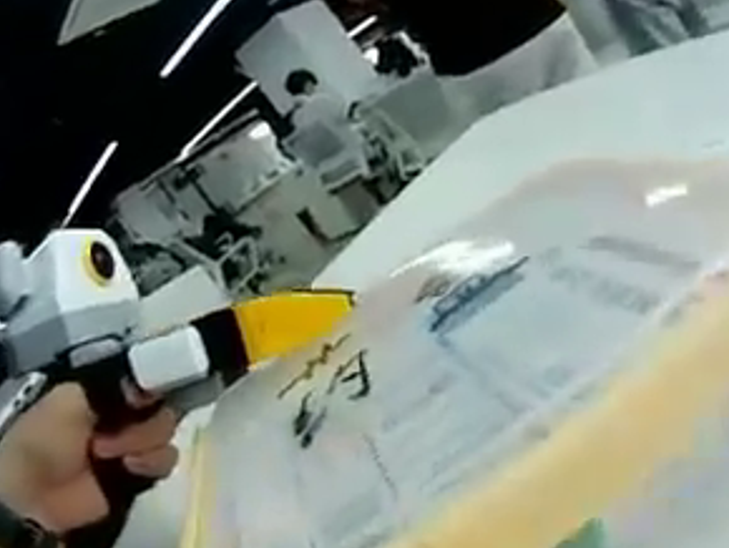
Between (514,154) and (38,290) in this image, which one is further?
(514,154)

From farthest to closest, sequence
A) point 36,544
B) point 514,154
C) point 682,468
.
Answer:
point 514,154 → point 36,544 → point 682,468

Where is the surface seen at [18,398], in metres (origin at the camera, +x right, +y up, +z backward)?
(-0.433, -0.140, -0.553)

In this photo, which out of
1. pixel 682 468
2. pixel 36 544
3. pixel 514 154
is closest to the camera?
pixel 682 468

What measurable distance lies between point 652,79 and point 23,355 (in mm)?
845

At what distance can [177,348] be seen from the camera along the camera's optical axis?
0.211 metres

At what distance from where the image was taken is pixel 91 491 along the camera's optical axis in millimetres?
240

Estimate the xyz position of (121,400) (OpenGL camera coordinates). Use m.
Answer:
(-0.119, -0.060, -0.237)

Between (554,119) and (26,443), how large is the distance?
804 mm

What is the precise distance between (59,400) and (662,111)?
654 mm

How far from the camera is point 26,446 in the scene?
0.222m

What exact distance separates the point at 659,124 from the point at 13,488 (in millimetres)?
658

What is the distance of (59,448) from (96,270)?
0.321 ft

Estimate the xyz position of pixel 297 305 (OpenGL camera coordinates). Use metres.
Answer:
(-0.030, -0.014, -0.239)

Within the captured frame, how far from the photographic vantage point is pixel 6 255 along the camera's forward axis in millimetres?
235

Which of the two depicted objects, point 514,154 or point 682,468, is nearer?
point 682,468

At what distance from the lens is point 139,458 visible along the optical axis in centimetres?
25.2

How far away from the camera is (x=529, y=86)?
3.891 ft

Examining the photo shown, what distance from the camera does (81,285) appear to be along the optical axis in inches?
9.83

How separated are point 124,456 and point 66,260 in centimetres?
11.0

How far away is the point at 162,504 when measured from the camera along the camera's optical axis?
40.1cm

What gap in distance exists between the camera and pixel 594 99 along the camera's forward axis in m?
0.762
